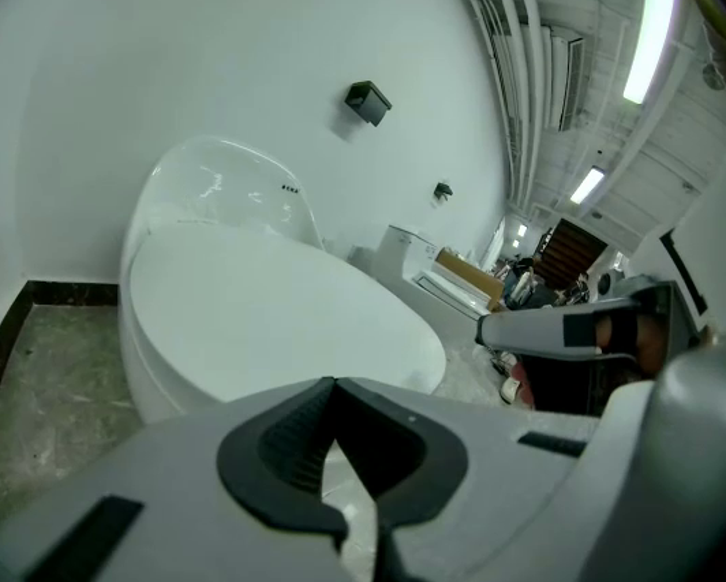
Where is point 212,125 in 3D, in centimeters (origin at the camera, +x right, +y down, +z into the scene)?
(-44.6, -51.0, 41.8)

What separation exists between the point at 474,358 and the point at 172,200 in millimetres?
1936

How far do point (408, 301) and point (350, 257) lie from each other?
17.70 inches

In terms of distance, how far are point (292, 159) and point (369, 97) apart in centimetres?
39.9

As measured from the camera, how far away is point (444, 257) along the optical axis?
2337mm

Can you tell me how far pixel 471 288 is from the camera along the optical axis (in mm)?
1599

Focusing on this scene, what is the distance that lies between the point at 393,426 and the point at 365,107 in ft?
3.192

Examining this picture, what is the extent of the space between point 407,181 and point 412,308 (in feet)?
2.699

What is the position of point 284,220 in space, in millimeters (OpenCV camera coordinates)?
(-196, -178, 478)

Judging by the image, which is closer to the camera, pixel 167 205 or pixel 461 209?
pixel 167 205

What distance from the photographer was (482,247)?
4232 mm

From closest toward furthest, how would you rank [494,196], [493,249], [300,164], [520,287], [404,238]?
[300,164] → [404,238] → [494,196] → [520,287] → [493,249]

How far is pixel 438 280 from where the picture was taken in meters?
1.019

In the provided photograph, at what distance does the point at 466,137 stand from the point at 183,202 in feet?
6.909

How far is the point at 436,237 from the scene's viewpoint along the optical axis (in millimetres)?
2049

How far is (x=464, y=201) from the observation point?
7.072ft

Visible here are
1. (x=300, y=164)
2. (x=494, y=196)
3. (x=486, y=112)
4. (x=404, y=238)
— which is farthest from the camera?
(x=494, y=196)

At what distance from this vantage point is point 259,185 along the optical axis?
40.5 centimetres

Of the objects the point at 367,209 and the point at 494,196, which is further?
the point at 494,196

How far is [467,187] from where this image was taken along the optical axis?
2.030 metres

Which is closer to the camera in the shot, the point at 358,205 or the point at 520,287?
the point at 358,205

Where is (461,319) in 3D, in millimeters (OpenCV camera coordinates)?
(450, 128, 908)

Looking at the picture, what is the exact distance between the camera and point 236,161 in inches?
13.51
